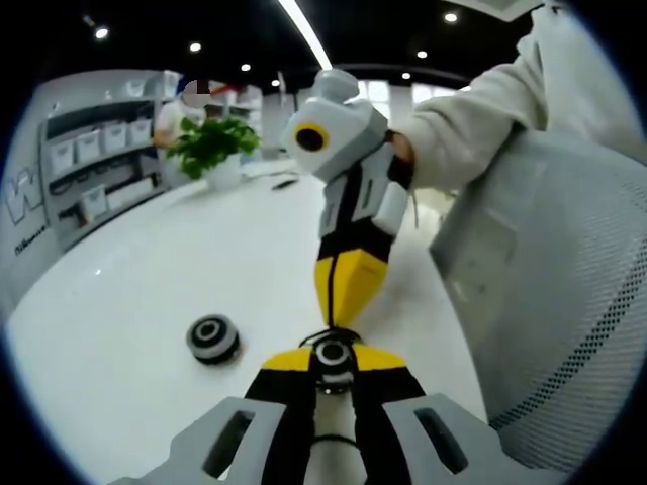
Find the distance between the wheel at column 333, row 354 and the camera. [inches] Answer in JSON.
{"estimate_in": 4.9}

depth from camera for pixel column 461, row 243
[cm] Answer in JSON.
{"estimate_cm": 22.7}

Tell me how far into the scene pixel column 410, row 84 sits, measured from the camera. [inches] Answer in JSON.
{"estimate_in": 151.5}

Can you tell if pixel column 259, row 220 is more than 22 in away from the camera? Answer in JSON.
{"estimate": false}

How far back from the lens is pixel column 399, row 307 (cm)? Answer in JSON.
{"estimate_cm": 17.7}

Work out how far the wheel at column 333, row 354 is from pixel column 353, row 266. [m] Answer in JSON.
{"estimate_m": 0.058}

